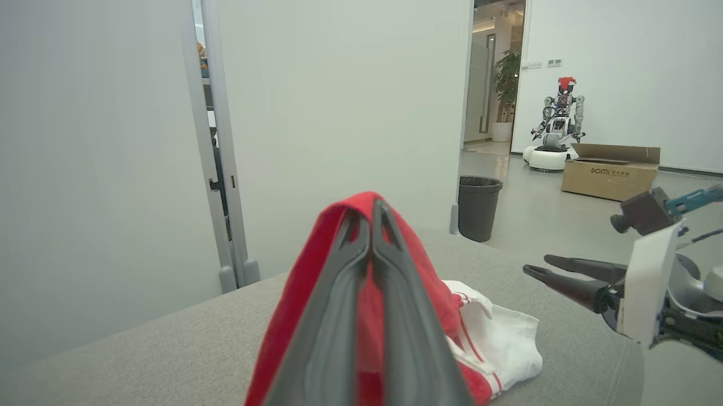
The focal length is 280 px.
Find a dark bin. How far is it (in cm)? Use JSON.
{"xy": [478, 207], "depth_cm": 141.6}
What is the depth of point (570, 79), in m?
3.506
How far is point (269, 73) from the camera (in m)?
0.792
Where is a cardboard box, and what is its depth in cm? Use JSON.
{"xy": [609, 171], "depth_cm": 215.7}
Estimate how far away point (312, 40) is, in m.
0.846
